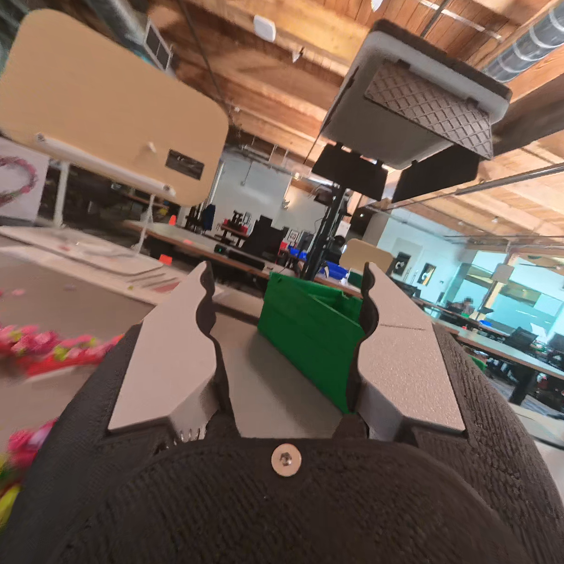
the point at 533,348 distance to camera	412.7 centimeters.
camera depth of the point at 508,350	201.4 centimeters.
viewer distance to the point at 522,51	163.8 centimeters.
camera distance the point at 82,150 minus the point at 556,482	11.5 centimeters.
the point at 537,418 depth	62.6 centimeters.
depth at the point at 191,419	6.7 centimeters.
distance from the point at 82,150 to the point at 522,51	260.2 centimeters.
range the point at 533,348 to the point at 191,419	598.0 centimeters.
